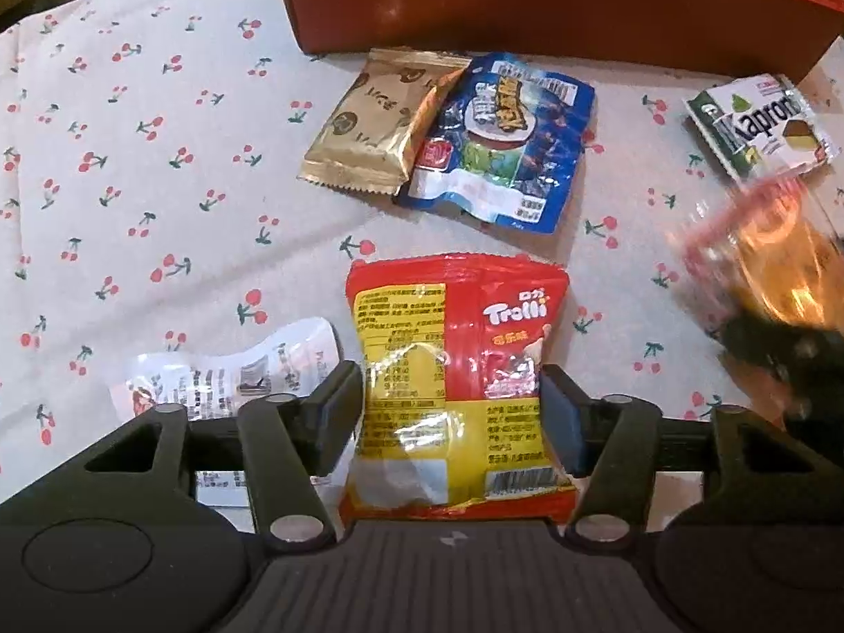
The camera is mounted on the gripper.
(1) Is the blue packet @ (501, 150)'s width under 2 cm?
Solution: no
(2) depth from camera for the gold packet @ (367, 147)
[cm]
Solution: 19.7 cm
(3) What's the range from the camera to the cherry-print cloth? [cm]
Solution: 19.6 cm
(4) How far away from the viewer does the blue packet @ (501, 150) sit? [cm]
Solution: 19.7 cm
